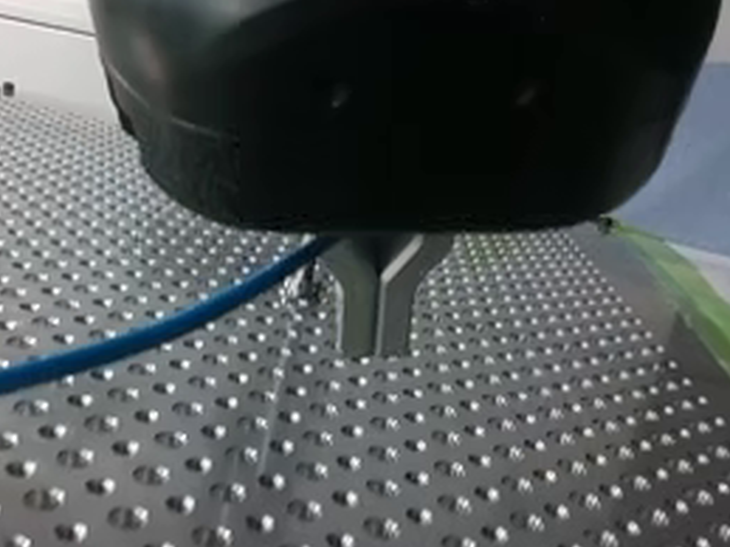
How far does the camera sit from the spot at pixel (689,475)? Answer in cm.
28.9 cm.

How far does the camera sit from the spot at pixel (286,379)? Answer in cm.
28.9 cm.

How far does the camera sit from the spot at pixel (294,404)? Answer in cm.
27.1 cm.

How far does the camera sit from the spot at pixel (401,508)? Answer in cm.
22.6 cm.

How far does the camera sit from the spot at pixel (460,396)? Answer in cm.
30.8 cm.

